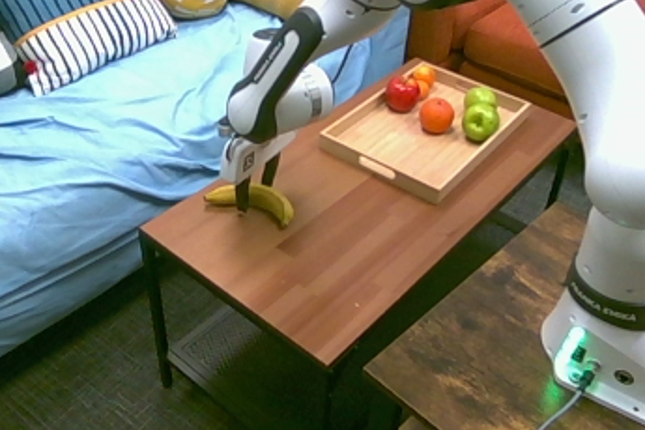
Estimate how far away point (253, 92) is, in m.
1.098
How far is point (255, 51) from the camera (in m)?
1.193
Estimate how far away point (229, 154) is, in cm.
123.5
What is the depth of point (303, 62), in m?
1.028
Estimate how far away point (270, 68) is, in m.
1.065
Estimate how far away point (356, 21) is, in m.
0.997
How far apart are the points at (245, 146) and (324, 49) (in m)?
0.289
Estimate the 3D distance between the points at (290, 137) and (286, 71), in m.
0.349
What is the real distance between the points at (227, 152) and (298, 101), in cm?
17.3
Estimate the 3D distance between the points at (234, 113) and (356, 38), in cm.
22.8
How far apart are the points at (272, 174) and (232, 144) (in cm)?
18.0
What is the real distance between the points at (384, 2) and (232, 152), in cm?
40.2
